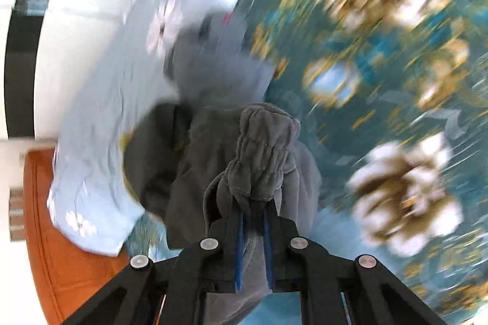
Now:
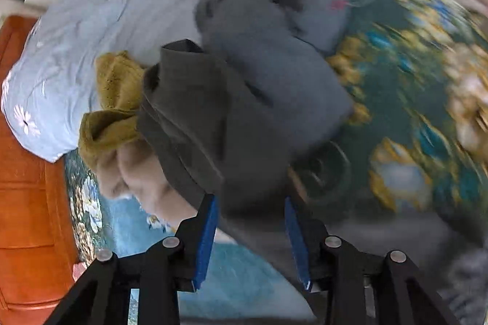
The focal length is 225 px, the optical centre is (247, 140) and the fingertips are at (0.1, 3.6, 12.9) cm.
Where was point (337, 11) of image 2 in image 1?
[232, 21]
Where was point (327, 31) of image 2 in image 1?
[237, 35]
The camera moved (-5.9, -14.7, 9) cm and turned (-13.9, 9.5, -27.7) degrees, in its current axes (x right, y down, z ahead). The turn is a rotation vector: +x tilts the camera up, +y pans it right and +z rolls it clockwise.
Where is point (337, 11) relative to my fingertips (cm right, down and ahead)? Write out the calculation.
In image 1: (232, 21)
Lens distortion: large, but it mostly cancels out here
With the camera's turn undone = (232, 21) rotated by (13.9, -9.5, 27.7) degrees = (272, -61)
Parallax in y = -61 - 11 = -72 px
Pixels from centre = -61 - 140 = -201 px
Depth = (focal length × move down - pixels from centre × move ahead) / parallax = (225 × (-14.7) - (-201) × 9) / (-72) = (-3307.5 - (-1809)) / (-72) = -1498.5 / (-72) = 20.8 cm
Right of the camera ≈ 10.1 cm
Down from the camera ≈ -14.5 cm
Offset = (right, down, depth) - fingertips = (10.1, -14.5, 20.8) - (0.1, 3.6, 12.9) = (10.0, -18.1, 7.9) cm
Would the fingertips close on that exact spot? no
